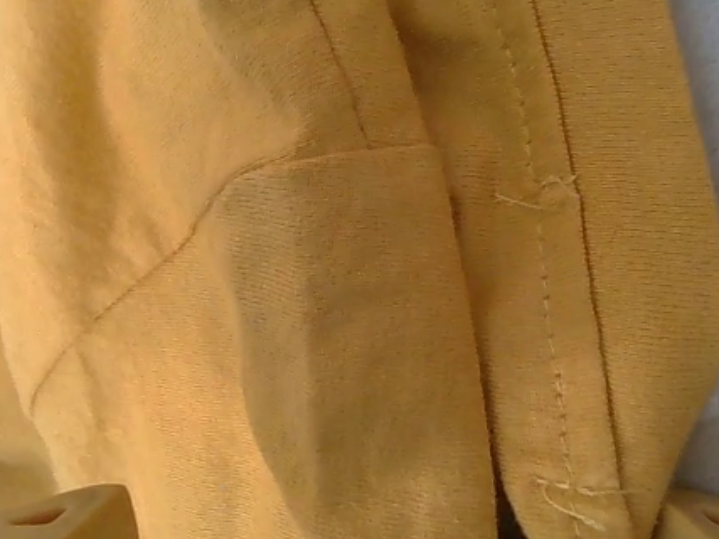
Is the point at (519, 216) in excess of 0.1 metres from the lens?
no
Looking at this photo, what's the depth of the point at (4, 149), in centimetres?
approximately 11.1 centimetres
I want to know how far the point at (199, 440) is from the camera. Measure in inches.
approximately 4.7 inches
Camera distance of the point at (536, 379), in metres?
approximately 0.082 metres
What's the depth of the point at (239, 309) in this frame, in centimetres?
approximately 8.9 centimetres
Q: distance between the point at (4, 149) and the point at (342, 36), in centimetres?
approximately 6.5 centimetres
